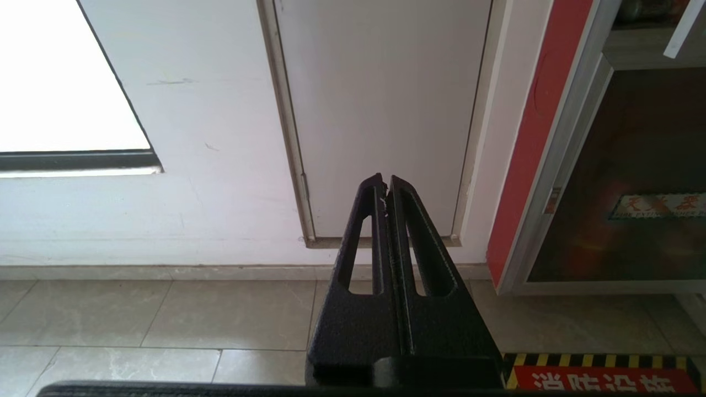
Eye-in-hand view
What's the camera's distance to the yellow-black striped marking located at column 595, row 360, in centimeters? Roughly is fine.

Approx. 112 centimeters.

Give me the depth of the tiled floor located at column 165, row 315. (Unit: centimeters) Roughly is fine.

Approx. 135 centimeters.

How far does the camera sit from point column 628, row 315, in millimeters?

Approx. 1219 millimeters.

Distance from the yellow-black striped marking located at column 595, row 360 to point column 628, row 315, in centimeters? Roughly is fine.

Approx. 24 centimeters.

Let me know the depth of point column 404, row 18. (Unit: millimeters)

Approx. 836 millimeters.

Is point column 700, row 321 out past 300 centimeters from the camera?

Nope.

